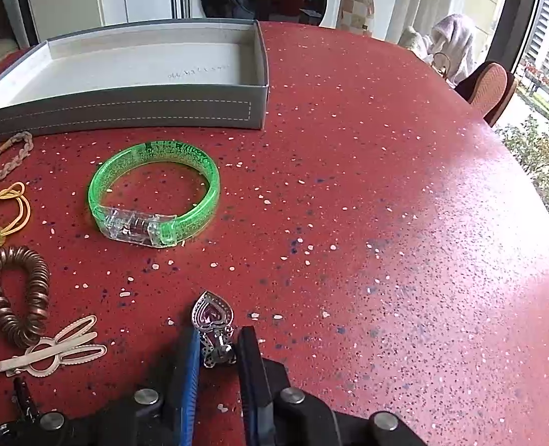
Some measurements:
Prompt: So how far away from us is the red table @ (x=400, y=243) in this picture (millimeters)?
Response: 177 millimeters from the camera.

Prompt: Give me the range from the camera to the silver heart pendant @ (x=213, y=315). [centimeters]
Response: I'd estimate 13.0 centimeters.

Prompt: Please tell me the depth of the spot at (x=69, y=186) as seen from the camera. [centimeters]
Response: It's about 16.7 centimeters away.

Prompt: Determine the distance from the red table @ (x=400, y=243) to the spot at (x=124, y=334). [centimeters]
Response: About 15.9 centimeters.

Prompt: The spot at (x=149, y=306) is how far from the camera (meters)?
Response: It's 0.129 meters away.

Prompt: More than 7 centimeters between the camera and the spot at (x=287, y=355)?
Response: yes

